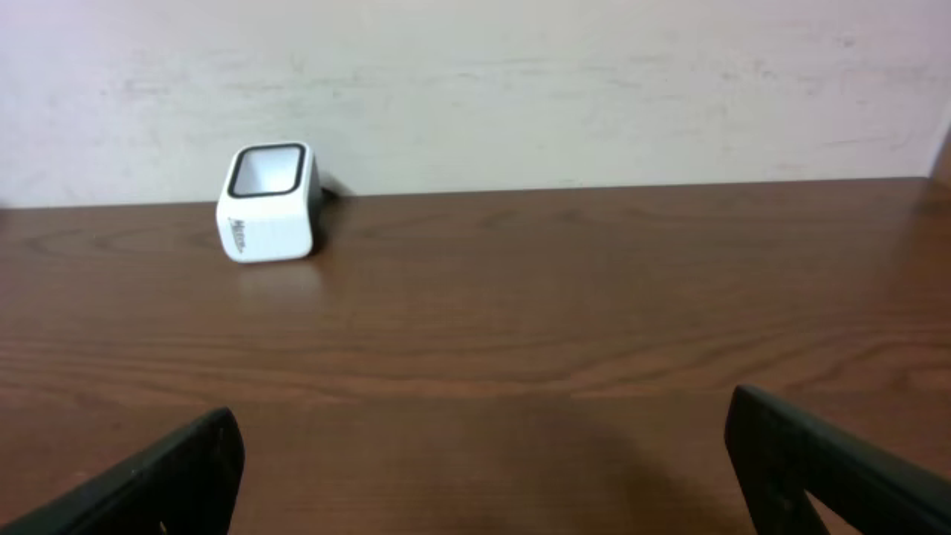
Question: What is the remaining forward travel for the fingers to reach the white barcode scanner located at (269, 201)? Tell me briefly.
Answer: 37.1 cm forward.

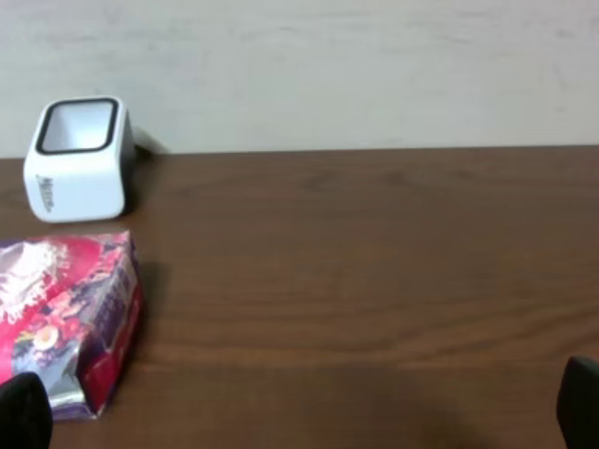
Question: What is the remaining forward travel for the fingers to reach the white barcode scanner located at (81, 153)? Tell me briefly.
Answer: 37.7 cm forward.

